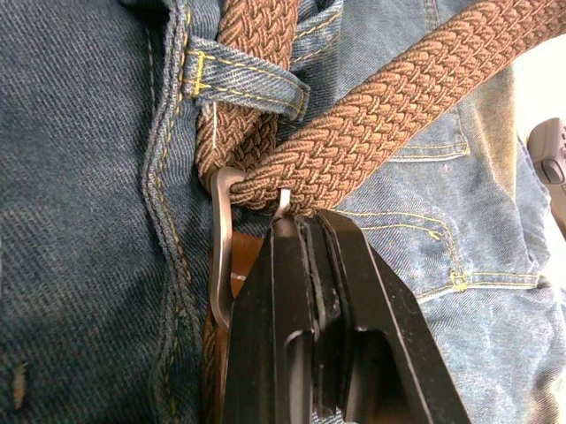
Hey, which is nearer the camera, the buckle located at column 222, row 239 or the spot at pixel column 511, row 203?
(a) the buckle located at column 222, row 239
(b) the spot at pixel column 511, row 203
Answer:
a
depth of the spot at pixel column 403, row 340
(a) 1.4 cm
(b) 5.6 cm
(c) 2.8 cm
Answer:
b
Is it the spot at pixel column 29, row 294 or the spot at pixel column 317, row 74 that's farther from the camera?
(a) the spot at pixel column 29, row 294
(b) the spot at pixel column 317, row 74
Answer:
b
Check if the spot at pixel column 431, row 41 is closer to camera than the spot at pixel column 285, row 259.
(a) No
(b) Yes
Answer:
a
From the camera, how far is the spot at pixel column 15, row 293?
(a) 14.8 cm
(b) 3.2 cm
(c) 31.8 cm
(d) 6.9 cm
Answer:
d
